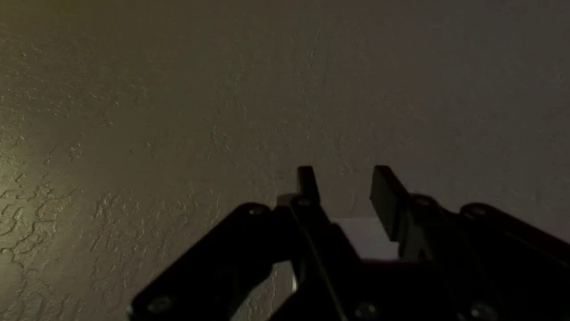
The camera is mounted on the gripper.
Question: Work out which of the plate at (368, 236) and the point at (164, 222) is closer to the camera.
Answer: plate at (368, 236)

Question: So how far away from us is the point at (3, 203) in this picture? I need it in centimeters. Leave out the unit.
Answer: 29.8

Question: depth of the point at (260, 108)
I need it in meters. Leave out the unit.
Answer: 0.333

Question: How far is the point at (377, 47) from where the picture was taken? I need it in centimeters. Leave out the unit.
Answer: 37.1

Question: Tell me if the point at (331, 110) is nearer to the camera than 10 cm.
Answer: No.

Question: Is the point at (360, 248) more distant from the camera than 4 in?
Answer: Yes.

